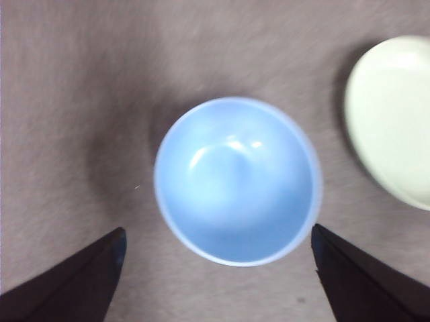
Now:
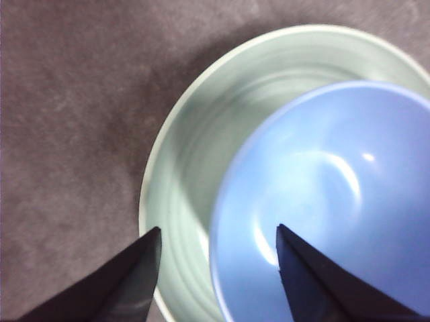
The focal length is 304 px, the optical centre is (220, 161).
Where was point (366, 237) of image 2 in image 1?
out of view
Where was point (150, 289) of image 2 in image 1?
on the gripper
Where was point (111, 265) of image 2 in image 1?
on the gripper
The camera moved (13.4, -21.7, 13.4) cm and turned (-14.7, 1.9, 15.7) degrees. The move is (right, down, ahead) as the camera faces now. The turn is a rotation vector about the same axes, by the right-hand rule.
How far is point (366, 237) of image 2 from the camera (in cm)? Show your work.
Same point in image 1: out of view, so can't triangulate
Estimated depth ≈ 18.3 cm
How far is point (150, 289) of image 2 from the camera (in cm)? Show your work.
Same point in image 1: it moves with the camera, so can't triangulate
Estimated depth ≈ 10.7 cm
